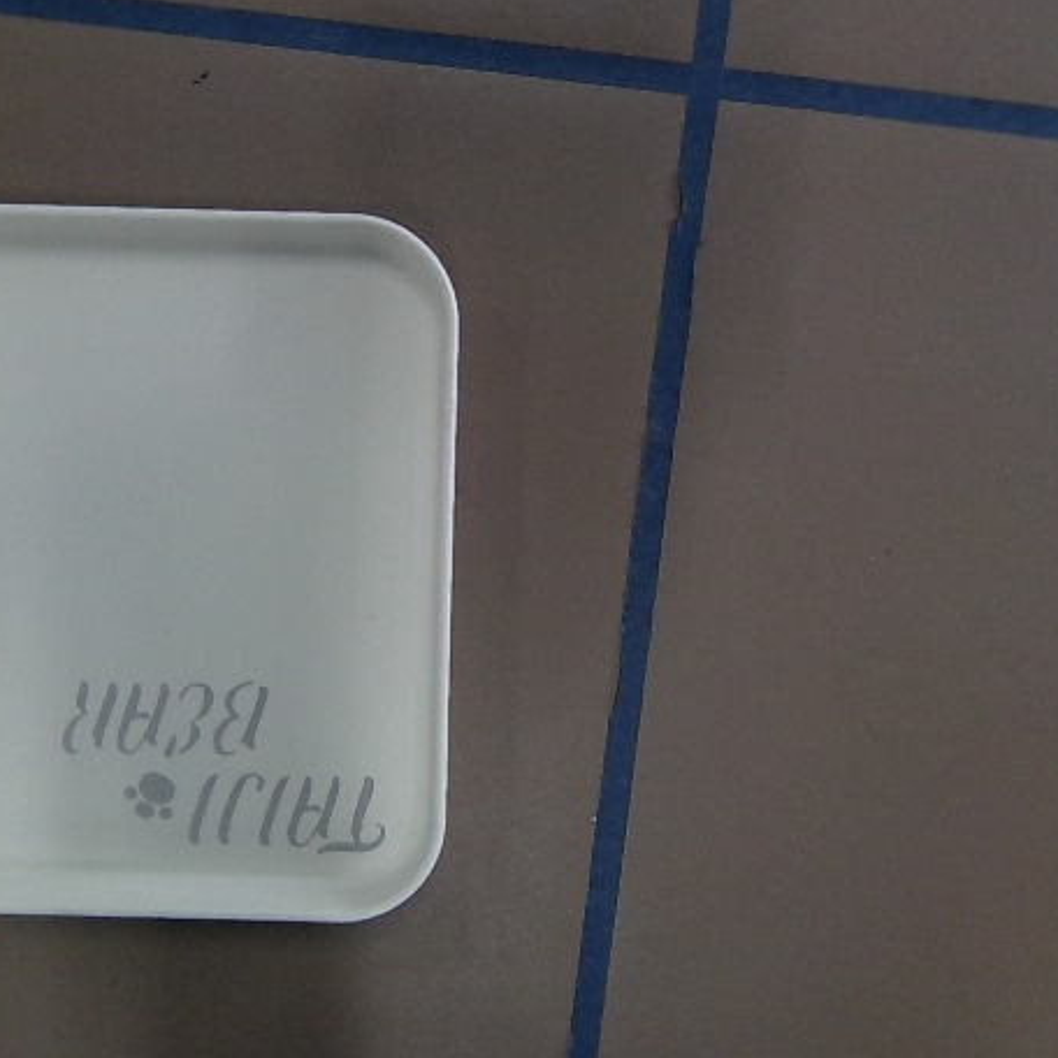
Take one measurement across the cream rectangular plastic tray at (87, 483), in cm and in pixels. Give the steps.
Actual size ≈ 22.6 cm
Opposite edges: (68, 913), (86, 210)
Size in the image = √((86 - 68)² + (913 - 210)²) = 703 px
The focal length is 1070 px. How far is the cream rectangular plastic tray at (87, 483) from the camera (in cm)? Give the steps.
Distance = focal length · actual size / size in the image = 1070 · 22.6 / 703 = 34.4 cm
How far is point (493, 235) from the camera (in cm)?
34.5
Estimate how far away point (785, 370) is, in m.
0.349
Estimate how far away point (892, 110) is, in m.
0.345
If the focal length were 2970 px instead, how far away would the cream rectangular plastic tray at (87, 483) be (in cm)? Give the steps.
Distance = focal length · actual size / size in the image = 2970 · 22.6 / 703 = 95.5 cm
